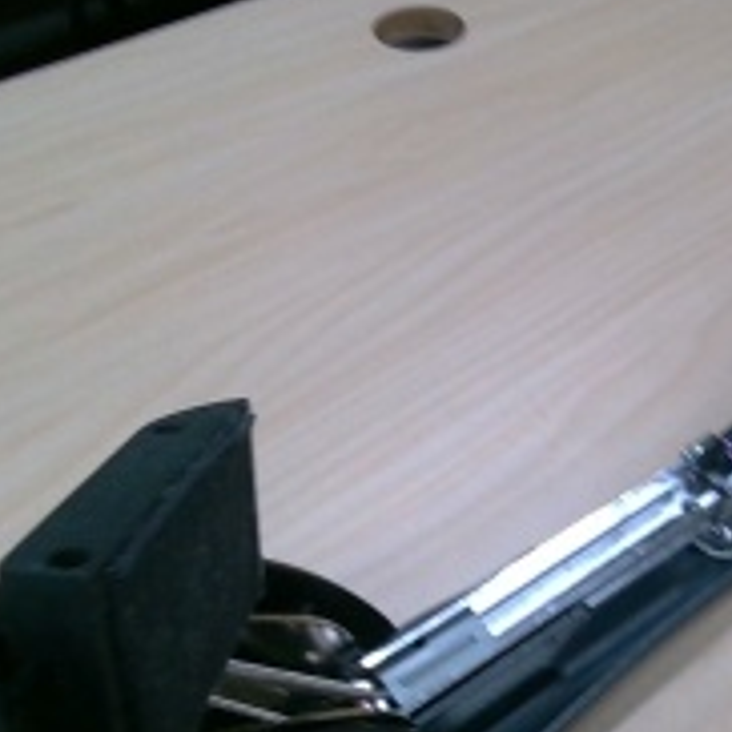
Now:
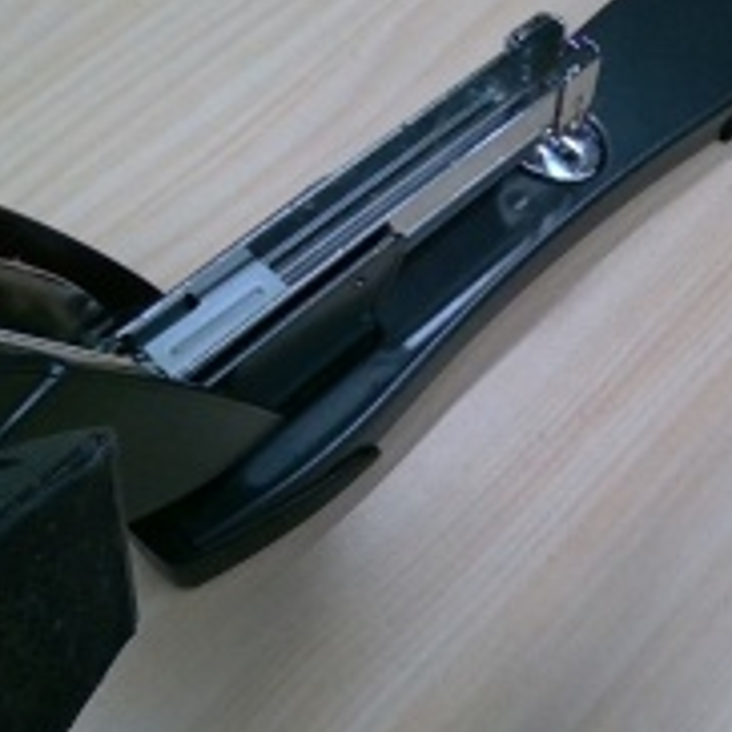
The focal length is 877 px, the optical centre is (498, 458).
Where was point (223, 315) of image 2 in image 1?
[444, 659]
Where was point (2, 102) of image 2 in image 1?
[271, 426]
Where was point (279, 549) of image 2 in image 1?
out of view
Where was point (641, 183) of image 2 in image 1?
out of view
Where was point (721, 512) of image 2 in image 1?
out of view
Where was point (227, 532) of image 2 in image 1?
out of view
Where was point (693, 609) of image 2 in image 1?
out of view
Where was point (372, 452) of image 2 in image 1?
out of view
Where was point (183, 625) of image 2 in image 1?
out of view
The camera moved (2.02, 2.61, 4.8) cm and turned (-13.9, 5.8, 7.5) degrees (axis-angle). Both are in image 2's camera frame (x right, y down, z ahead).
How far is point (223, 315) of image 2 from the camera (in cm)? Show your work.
Same point in image 1: (444, 659)
Lens distortion: small
Without the rotation = (444, 659) rotated by (13.9, -5.8, -7.5) degrees = (369, 455)
Parallax in x = 369 - 223 = 146 px
Pixels from centre = 369 - 498 = -129 px
Depth = (focal length × move right - pixels from centre × move ahead) / parallax = (877 × 2.02 - (-129) × 4.8) / 146 = (1771.54 - (-619.2)) / 146 = 2390.74 / 146 = 16.4 cm
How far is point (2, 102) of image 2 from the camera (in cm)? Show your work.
Same point in image 1: (271, 426)
Lens distortion: small
Without the rotation = (271, 426) rotated by (13.9, -5.8, -7.5) degrees = (146, 241)
Parallax in x = 146 - 2 = 144 px
Pixels from centre = 146 - 498 = -352 px
Depth = (focal length × move right - pixels from centre × move ahead) / parallax = (877 × 2.02 - (-352) × 4.8) / 144 = (1771.54 - (-1689.6)) / 144 = 3461.14 / 144 = 24.0 cm
